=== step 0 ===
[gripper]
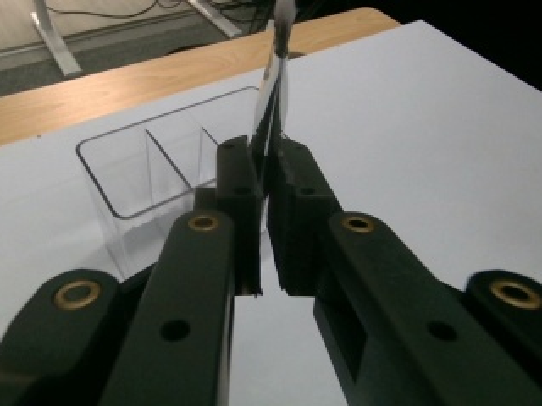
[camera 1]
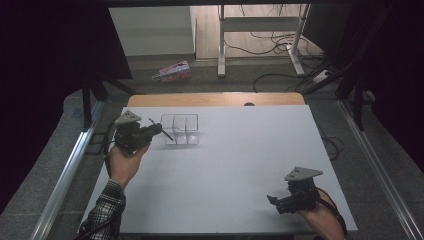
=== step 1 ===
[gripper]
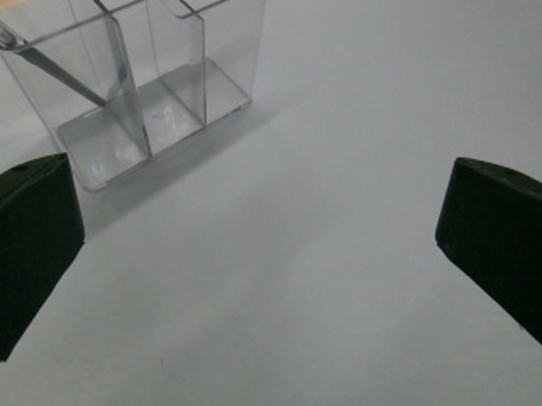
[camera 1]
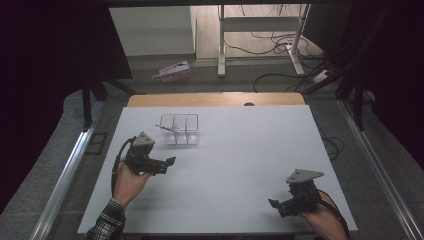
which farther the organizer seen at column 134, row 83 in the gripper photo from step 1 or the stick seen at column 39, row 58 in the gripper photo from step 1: the organizer
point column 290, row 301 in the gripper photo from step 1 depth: 7.6 inches
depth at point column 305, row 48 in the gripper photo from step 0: 21.1 inches
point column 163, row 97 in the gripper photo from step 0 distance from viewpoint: 16.5 inches
